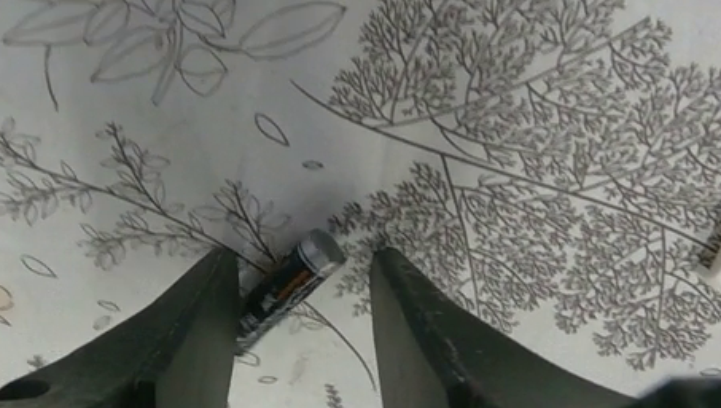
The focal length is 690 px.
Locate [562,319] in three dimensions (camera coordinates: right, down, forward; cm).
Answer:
(4.6, 2.6, 16.4)

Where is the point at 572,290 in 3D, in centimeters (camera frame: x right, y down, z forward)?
(4.7, 1.9, 16.0)

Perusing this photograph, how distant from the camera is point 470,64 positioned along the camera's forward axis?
13.2 cm

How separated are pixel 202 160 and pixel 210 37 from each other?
0.026 m

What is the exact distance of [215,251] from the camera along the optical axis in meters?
0.141

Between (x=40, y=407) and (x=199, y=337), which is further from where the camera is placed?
(x=199, y=337)

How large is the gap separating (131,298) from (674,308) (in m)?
0.125

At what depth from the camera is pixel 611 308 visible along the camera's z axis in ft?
0.536

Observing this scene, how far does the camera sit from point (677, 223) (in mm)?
153

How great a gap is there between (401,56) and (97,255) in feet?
0.257

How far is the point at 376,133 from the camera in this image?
138 mm

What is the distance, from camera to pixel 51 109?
13.1cm

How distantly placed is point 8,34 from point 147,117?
30 mm

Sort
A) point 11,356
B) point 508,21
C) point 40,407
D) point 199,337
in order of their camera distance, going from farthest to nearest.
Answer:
1. point 11,356
2. point 508,21
3. point 199,337
4. point 40,407

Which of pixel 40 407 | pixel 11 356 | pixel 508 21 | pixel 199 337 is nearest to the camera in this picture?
pixel 40 407

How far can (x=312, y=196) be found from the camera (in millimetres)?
144

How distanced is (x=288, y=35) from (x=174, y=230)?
0.050 metres

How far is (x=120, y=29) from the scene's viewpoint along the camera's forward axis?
0.406ft

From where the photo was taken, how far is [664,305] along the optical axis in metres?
0.164

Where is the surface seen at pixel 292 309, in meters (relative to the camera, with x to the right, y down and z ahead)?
(-0.016, 0.023, 0.153)

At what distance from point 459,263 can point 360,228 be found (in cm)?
2.4

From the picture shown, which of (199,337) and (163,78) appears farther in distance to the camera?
(163,78)

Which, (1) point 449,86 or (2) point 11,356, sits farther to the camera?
(2) point 11,356
